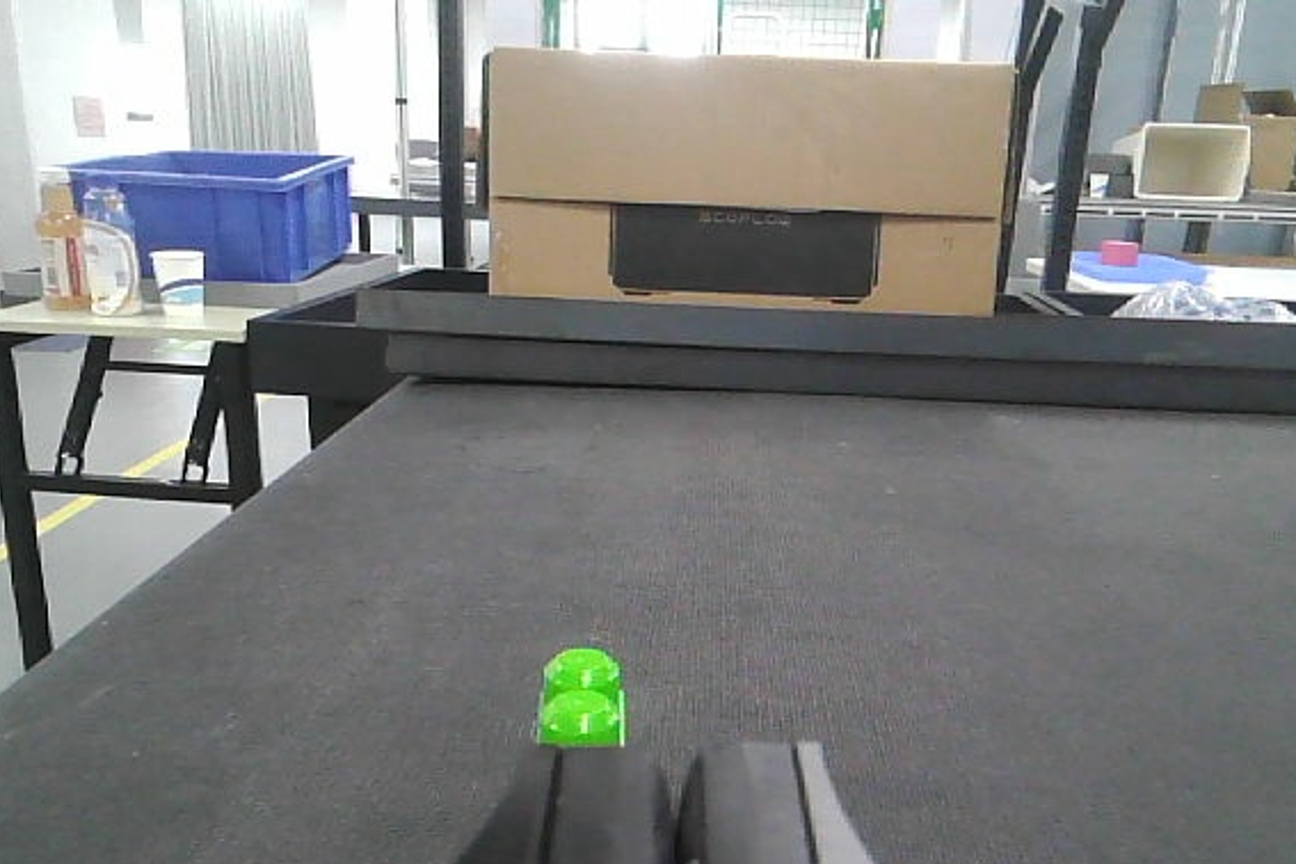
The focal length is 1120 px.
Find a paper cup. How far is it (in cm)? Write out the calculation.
Pixel: (174, 268)
Endpoints: (176, 249), (180, 313)
Size in pixels = √((180 − 176)² + (313 − 249)²) = 64 px
Real size ≈ 8.0 cm
Depth = focal length × real size / size in pixels = 1120 × 8.0 / 64 = 140.0 cm
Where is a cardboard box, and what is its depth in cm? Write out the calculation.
Pixel: (698, 181)
Endpoints: (490, 172), (1002, 190)
Size in pixels = √((1002 − 490)² + (190 − 172)²) = 512 px
Real size ≈ 46.2 cm
Depth = focal length × real size / size in pixels = 1120 × 46.2 / 512 = 101.1 cm
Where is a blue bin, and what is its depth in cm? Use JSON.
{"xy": [266, 216], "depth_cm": 147.9}
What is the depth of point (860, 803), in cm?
41.6
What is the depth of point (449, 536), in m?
0.670
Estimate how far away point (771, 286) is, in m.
1.018
